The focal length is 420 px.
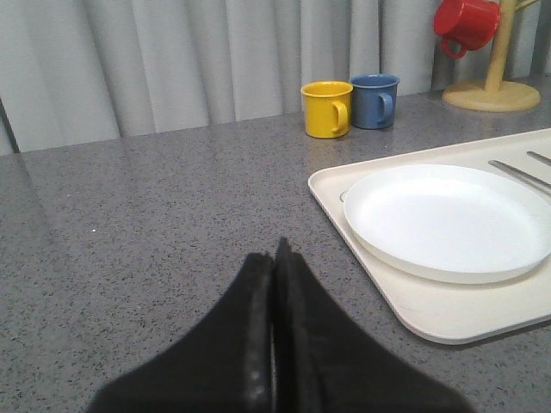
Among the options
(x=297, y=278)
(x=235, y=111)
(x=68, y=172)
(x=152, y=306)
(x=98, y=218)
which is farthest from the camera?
(x=235, y=111)

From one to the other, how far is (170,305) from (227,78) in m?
0.46

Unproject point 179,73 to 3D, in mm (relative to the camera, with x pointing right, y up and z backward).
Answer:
(-152, 179, -667)

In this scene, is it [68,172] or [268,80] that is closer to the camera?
[68,172]

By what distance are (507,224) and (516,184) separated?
5.1 cm

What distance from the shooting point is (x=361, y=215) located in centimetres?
43.0

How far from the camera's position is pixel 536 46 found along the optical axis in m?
0.82

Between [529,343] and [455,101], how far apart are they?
52.2cm

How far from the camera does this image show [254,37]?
26.64 inches

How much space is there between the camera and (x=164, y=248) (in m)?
0.41

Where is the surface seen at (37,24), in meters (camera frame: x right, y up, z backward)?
(-0.330, 0.225, -0.588)

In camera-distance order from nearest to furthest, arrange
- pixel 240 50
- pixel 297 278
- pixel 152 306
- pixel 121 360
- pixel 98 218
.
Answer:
pixel 297 278
pixel 121 360
pixel 152 306
pixel 98 218
pixel 240 50

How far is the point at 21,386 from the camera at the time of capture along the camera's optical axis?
282mm

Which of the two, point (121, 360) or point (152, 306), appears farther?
point (152, 306)

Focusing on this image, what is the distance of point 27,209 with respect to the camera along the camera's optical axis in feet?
1.64

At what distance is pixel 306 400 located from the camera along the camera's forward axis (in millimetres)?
66

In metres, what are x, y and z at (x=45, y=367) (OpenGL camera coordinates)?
(-0.160, -0.125, -0.294)

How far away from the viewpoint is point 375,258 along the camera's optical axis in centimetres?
37.0

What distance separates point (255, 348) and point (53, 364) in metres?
0.29

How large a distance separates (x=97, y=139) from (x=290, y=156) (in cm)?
32.3

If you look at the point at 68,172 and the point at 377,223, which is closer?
the point at 377,223

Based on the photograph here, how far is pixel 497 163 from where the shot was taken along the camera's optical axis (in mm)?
514

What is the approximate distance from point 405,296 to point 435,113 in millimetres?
453
